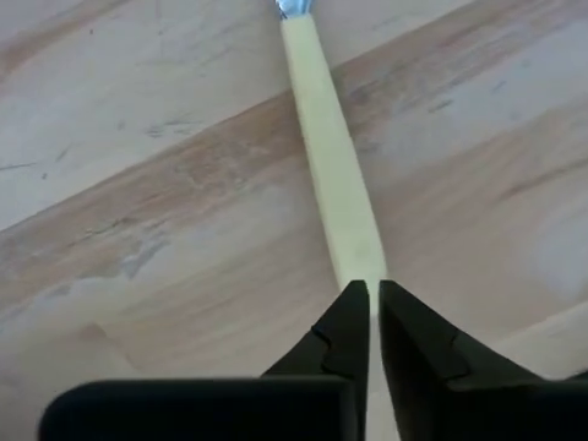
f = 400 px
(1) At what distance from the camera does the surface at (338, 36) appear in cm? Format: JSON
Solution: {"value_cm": 12.6}
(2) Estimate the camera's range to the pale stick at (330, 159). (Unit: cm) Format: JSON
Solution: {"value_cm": 13.3}
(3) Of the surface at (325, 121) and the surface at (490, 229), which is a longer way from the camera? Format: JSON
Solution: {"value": "surface at (490, 229)"}
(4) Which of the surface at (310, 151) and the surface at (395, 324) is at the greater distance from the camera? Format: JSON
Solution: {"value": "surface at (310, 151)"}
